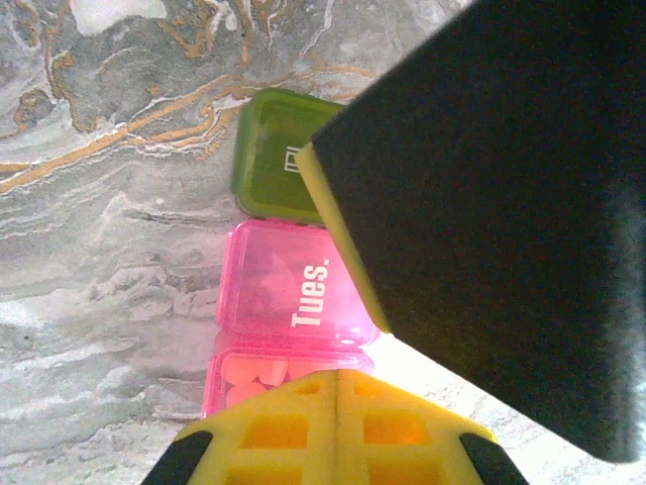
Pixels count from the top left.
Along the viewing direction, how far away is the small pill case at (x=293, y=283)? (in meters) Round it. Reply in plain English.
The distance from the camera to the small pill case at (x=293, y=283) is 0.09 m.
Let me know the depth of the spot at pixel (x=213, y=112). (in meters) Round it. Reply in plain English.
The camera is separated from the spot at pixel (x=213, y=112) by 0.11 m.
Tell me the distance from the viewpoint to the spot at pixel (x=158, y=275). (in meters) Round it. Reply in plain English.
The camera is separated from the spot at pixel (x=158, y=275) by 0.10 m.
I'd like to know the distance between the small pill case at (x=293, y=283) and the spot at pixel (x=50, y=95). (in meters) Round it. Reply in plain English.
The small pill case at (x=293, y=283) and the spot at pixel (x=50, y=95) are 0.07 m apart.
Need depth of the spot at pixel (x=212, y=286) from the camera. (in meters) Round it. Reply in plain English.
Relative to the camera, the spot at pixel (x=212, y=286) sits at a depth of 0.11 m.
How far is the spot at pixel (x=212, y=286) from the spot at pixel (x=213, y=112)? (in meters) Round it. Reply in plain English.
The Euclidean distance from the spot at pixel (x=212, y=286) to the spot at pixel (x=213, y=112) measures 0.05 m.
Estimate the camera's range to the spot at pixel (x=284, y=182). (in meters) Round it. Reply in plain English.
The depth of the spot at pixel (x=284, y=182) is 0.09 m.
